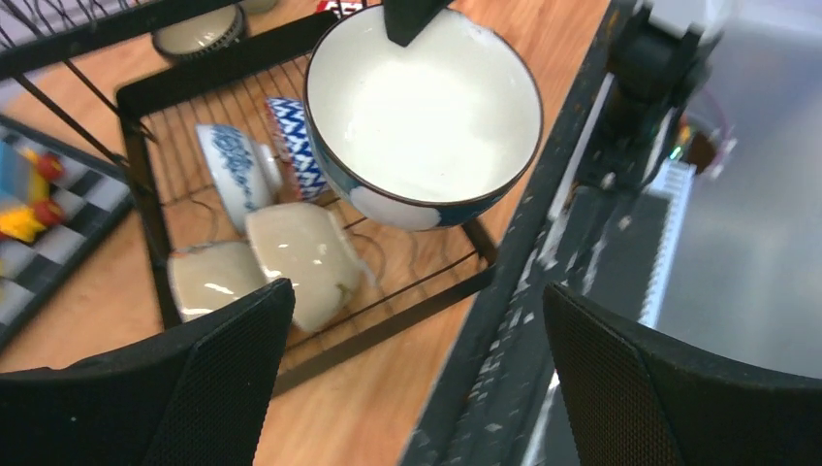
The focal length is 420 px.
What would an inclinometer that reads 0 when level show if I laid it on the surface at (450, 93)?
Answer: about 46°
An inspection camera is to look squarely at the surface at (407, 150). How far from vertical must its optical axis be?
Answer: about 16°
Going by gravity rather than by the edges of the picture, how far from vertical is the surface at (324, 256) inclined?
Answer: about 49°
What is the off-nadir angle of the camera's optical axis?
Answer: about 28°
